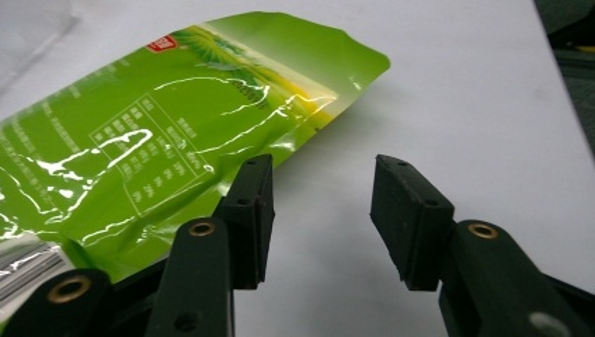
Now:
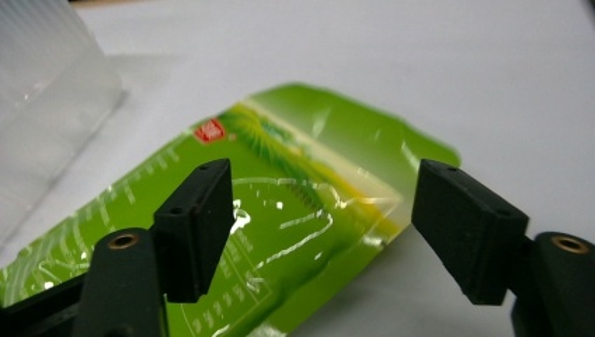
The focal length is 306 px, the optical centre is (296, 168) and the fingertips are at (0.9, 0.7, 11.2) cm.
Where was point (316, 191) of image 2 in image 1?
[259, 89]
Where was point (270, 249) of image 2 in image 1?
[213, 136]
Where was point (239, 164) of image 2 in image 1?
[188, 67]
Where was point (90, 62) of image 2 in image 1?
out of view
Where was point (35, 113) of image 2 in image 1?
out of view
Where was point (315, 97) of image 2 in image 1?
[268, 21]
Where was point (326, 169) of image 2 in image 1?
[271, 73]
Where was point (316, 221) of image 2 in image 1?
[256, 111]
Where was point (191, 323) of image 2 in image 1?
[131, 195]
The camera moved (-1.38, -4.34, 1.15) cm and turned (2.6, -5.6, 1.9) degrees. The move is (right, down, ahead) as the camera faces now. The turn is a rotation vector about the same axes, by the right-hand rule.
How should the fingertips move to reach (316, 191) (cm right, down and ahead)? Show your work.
Same point in image 1: (259, 89)
Lens distortion: small
Corrected for the turn = (259, 89) rotated by (-2.6, 5.6, -1.9) degrees = (287, 105)
Shift in y = 105 - 191 = -86 px
Pixels from centre = 105 - 168 = -63 px
Depth = (focal length * move down - pixels from centre * move ahead) / shift = (306 * (-4.34) - (-63) * 1.15) / (-86) = (-1328.04 - (-72.45)) / (-86) = -1255.59 / (-86) = 14.6 cm
Right of the camera = (x - centre x) * depth / focal length = (316 - 296) * 14.6 / 306 = 1.0 cm
Down from the camera = (y - centre y) * depth / focal length = (191 - 168) * 14.6 / 306 = 1.1 cm
From the fingertips = (right, down, depth) - fingertips = (1.0, 1.1, 14.6) - (0.9, 0.7, 11.2) = (0.1, 0.4, 3.4) cm
Is that point where the fingertips would close? no
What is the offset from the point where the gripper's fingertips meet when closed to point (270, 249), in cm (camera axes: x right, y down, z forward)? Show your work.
Same point in image 1: (213, 136)
Lens distortion: small
Corrected for the turn = (213, 136) rotated by (-2.6, 5.6, -1.9) degrees = (244, 153)
Shift in y = 153 - 249 = -96 px
Pixels from centre = 153 - 168 = -15 px
Depth = (focal length * move down - pixels from centre * move ahead) / shift = (306 * (-4.34) - (-15) * 1.15) / (-96) = (-1328.04 - (-17.25)) / (-96) = -1310.79 / (-96) = 13.7 cm
Right of the camera = (x - centre x) * depth / focal length = (270 - 296) * 13.7 / 306 = -1.2 cm
Down from the camera = (y - centre y) * depth / focal length = (249 - 168) * 13.7 / 306 = 3.6 cm
From the fingertips = (right, down, depth) - fingertips = (-1.2, 3.6, 13.7) - (0.9, 0.7, 11.2) = (-2.1, 2.9, 2.5) cm
Is that point where the fingertips would close? no
